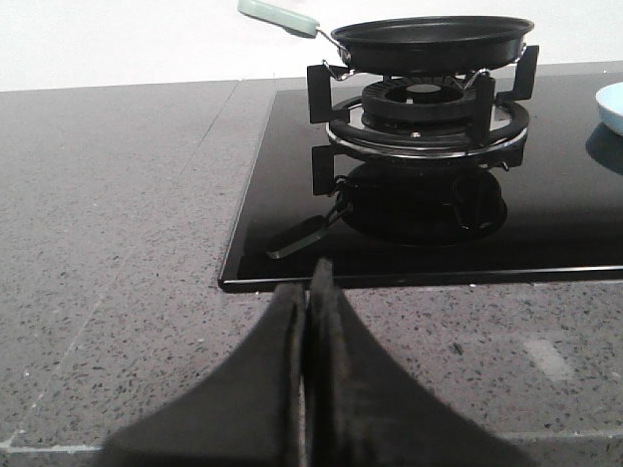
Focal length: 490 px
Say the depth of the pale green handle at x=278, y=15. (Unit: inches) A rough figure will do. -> I'd say 14 in.
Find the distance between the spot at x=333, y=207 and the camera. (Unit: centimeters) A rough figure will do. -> About 32 cm from the camera.
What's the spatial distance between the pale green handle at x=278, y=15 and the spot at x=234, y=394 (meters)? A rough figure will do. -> Around 0.33 m, point to point.
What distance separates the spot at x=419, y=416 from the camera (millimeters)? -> 68 mm from the camera.
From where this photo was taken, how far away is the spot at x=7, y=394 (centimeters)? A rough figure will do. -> The depth is 20 cm.
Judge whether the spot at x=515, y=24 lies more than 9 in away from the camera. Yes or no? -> yes
